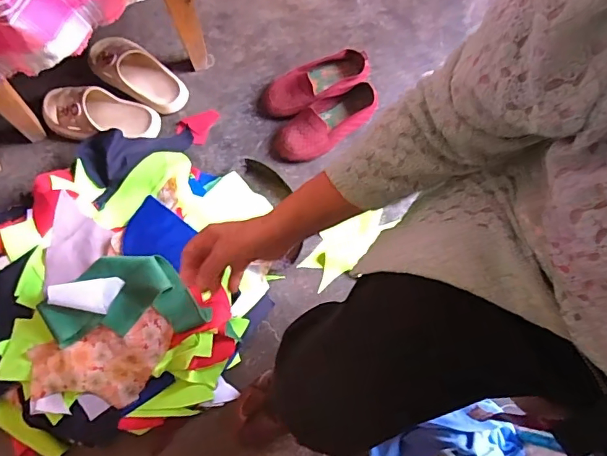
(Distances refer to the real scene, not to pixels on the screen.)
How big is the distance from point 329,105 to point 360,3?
0.277 m

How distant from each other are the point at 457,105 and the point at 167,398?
60.0cm

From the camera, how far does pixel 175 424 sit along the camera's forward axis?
751 millimetres

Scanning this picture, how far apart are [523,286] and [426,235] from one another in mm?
89

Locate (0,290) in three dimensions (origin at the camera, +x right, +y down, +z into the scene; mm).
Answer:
(-480, 99, 727)

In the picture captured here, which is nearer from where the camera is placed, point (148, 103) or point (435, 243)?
point (435, 243)

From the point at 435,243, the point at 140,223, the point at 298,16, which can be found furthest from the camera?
the point at 298,16

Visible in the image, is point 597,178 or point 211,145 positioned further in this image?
point 211,145

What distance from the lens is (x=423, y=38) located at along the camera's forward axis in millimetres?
983

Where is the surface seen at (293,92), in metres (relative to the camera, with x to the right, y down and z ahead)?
(-0.020, -0.265, 0.912)

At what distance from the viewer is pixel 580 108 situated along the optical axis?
9.24 inches

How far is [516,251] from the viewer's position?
0.384 metres

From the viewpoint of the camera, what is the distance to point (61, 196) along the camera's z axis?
767 mm

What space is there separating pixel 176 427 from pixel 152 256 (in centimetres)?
28.5

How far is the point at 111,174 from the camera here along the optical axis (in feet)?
2.658

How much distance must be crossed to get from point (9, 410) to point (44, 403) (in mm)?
87

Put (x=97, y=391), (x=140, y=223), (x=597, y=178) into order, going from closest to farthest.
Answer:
(x=597, y=178)
(x=97, y=391)
(x=140, y=223)

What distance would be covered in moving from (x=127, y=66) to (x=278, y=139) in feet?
1.074

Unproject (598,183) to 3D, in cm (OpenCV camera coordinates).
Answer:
(16.0, -2.4, 25.3)

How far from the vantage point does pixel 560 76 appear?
0.780 feet

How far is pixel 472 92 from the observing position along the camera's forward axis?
12.86 inches

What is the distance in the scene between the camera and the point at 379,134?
44.0 centimetres

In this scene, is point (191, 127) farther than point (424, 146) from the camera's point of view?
Yes
